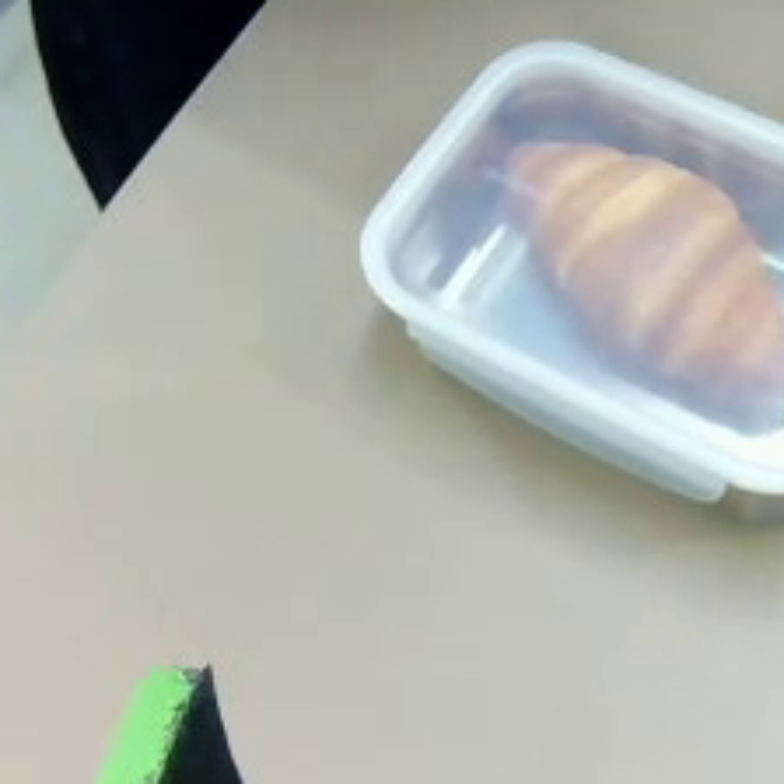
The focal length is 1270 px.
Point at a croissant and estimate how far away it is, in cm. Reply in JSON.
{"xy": [649, 250], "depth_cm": 45.4}
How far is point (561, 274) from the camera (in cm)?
46.9
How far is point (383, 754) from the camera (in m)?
0.413
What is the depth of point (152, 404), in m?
0.486
